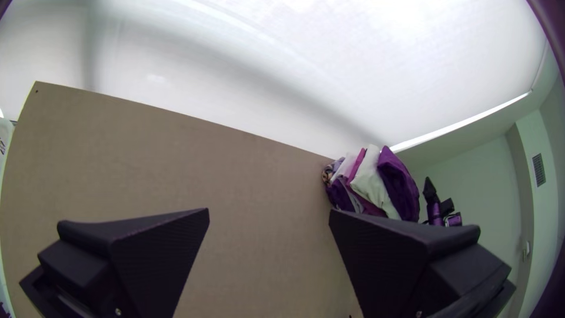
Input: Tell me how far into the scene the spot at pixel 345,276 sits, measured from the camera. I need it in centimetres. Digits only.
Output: 62.6
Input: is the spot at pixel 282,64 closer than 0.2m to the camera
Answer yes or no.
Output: no
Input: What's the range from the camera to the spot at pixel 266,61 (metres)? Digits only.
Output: 0.407
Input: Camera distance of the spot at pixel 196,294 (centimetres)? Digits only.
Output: 31.9
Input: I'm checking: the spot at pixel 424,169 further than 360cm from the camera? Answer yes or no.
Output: no
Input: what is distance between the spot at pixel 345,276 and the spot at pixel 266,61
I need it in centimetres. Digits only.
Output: 73.6
